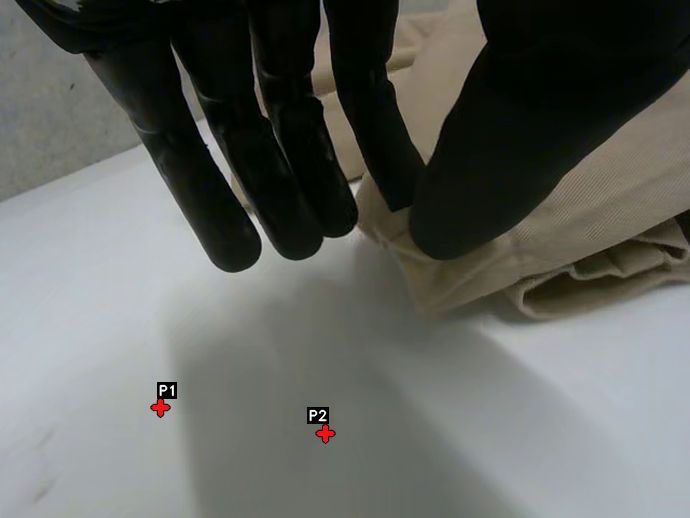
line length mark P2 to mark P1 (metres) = 0.062
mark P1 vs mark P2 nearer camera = mark P2
